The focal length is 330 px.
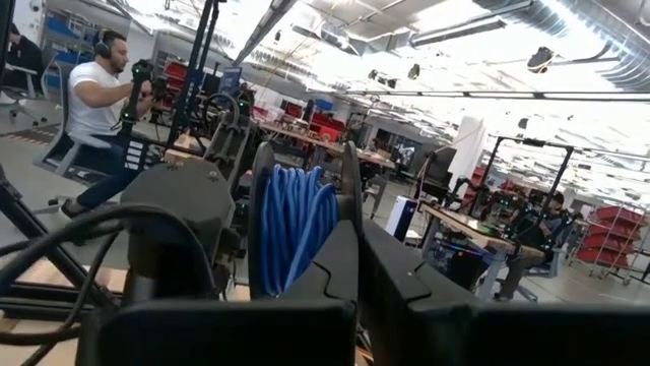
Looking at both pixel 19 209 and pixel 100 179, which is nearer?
pixel 19 209

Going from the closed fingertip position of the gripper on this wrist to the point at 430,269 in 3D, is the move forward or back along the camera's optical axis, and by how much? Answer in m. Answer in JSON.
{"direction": "back", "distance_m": 0.040}

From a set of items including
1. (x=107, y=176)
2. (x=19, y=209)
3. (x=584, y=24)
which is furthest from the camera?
(x=584, y=24)

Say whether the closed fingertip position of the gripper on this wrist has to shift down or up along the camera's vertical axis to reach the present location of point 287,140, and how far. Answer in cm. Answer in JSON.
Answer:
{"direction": "up", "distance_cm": 57.4}

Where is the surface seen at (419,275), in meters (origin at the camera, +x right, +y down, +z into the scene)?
(0.020, 0.020, 0.067)

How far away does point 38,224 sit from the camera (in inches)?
19.82

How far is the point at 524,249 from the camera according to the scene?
112.44 inches

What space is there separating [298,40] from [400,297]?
5.525 meters

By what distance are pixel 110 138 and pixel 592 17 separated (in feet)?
12.120

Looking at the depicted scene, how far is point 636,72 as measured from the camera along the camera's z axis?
2.992 metres

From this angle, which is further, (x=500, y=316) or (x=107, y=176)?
(x=107, y=176)

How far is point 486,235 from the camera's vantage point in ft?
9.303

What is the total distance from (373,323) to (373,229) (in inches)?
0.98

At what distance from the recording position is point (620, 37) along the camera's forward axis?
2709mm

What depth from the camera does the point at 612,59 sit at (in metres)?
2.924

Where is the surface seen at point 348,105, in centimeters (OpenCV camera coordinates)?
(40.3, -121.5, 535.4)

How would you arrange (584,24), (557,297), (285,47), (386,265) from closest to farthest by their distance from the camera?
(386,265)
(584,24)
(557,297)
(285,47)

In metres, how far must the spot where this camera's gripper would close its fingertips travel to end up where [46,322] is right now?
0.661

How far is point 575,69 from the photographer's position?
10.855 feet

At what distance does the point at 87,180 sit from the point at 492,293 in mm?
3565

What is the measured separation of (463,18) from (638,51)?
1.645 meters

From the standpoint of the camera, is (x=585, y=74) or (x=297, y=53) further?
(x=297, y=53)

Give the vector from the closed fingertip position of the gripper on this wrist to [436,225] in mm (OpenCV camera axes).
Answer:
(1187, 473, 3369)

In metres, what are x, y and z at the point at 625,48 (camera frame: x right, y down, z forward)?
(2.581, -1.121, 2.763)

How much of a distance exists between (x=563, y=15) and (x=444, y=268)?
236.7 cm

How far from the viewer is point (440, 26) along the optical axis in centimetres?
412.4

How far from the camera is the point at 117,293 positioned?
63.2 cm
